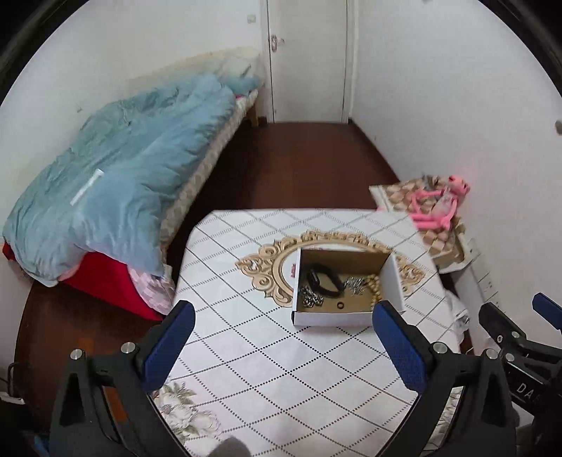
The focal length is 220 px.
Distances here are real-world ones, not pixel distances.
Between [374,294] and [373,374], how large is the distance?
6.12 inches

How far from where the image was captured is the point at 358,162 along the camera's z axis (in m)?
1.599

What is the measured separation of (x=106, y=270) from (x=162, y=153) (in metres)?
0.387

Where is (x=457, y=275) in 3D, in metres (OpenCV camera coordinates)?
(0.792, 0.167, 0.729)

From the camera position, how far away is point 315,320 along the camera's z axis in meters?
0.326

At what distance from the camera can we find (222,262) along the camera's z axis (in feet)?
1.477

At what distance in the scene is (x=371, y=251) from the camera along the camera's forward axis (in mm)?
373

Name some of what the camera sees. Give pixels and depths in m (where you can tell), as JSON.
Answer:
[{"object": "white cardboard box", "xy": [330, 318], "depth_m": 0.314}, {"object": "white diamond-pattern cloth", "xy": [281, 368], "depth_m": 0.306}, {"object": "beige bead string", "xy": [374, 285]}, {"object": "black band", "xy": [324, 281]}, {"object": "blue duvet", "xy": [123, 168], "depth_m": 0.439}, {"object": "ornate gold-framed mirror", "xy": [267, 264]}]

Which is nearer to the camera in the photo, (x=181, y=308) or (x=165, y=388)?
(x=181, y=308)

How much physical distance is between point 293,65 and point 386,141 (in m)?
1.259

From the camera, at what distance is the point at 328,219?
0.524 metres

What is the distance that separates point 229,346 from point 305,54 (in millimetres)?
2413

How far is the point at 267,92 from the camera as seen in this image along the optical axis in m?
1.919

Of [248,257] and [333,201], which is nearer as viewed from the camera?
[248,257]

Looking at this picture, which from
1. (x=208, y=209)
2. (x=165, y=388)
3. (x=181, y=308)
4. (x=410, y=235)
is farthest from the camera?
(x=208, y=209)

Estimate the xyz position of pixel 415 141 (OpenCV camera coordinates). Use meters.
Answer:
(0.789, -0.578, 1.012)

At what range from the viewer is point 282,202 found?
1.286 metres

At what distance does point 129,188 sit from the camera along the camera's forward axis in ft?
1.348
